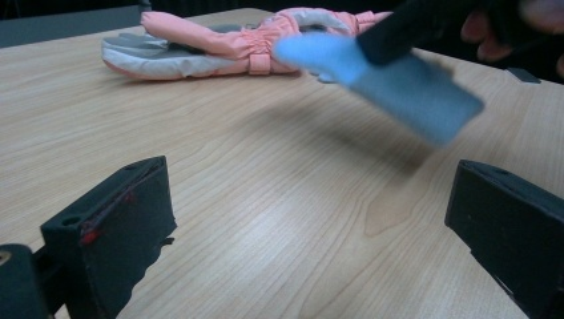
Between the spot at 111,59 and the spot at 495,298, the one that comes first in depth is the spot at 495,298.
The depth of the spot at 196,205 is 169 millimeters.
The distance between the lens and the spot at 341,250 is 149 millimeters.
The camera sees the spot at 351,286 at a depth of 134 millimeters.
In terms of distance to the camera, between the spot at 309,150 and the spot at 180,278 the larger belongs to the spot at 309,150.
